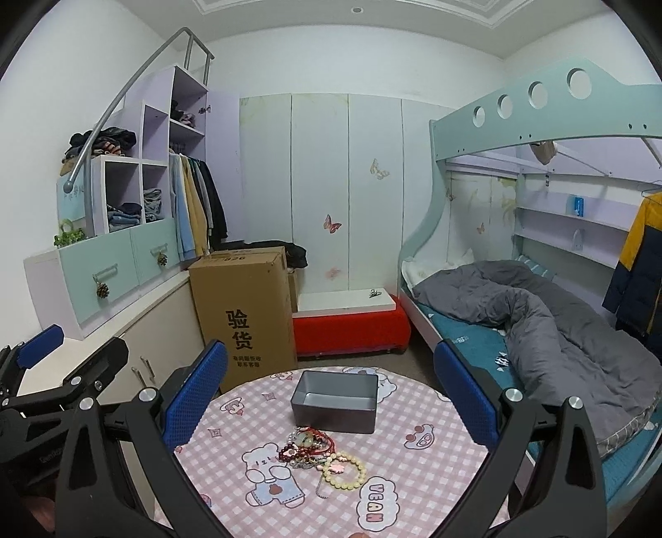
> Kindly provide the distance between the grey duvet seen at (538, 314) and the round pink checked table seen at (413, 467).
The real-world distance between the grey duvet seen at (538, 314) and the round pink checked table seen at (413, 467) is approximately 91.2 cm.
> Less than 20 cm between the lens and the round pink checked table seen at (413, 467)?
No
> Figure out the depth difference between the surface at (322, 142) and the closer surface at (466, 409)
The front-to-back separation from the surface at (466, 409) back to the surface at (322, 142) is 151.7 cm.
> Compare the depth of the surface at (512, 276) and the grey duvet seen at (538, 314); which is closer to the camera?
The nearer to the camera, of the surface at (512, 276) and the grey duvet seen at (538, 314), is the grey duvet seen at (538, 314).
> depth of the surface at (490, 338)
The camera sees the surface at (490, 338) at a depth of 105.0 cm.
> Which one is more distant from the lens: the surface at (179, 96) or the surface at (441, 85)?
Between the surface at (179, 96) and the surface at (441, 85), the greater distance from the camera belongs to the surface at (441, 85).
